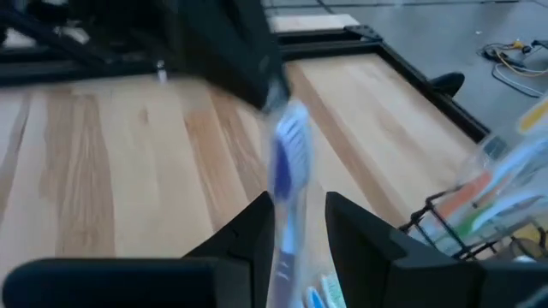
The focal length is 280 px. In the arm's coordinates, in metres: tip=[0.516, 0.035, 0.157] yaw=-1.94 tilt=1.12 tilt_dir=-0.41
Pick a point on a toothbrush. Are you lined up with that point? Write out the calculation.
Toothbrush: at (289, 168)
Going straight down, the gripper lands at: (300, 202)
Offset right in the image ≈ -0.008 m
Offset up in the image ≈ -0.003 m
Image right, in the arm's axes = (cos(yaw), sin(yaw)) = (cos(-1.94), sin(-1.94)) = (-0.361, -0.933)
Image up, in the arm's axes = (-sin(yaw), cos(yaw)) = (0.933, -0.361)
Move = offset right × image right + offset up × image up = -0.008 × (-0.361, -0.933) + (-0.003) × (0.933, -0.361) = (0.000, 0.009) m
New position = tip + move = (0.516, 0.035) + (0.000, 0.009) = (0.516, 0.044) m
Length of the move = √(0.000² + 0.009²) = 0.009 m
Lined up (within 0.02 m)? 0.009 < 0.02, so yes
